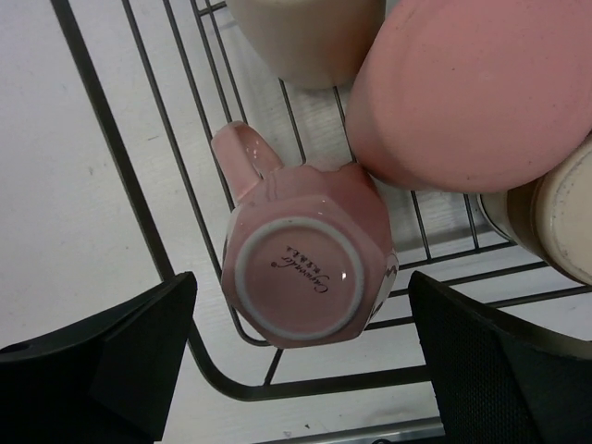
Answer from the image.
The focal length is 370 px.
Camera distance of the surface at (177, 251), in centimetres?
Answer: The depth is 29.1 centimetres.
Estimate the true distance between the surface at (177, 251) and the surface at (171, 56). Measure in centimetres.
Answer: Around 14.5 centimetres.
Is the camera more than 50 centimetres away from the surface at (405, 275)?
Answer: no
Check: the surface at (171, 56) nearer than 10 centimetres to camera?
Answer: no
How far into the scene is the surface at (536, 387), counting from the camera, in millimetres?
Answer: Approximately 66 millimetres.
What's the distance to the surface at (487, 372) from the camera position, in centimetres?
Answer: 8.4 centimetres or so.
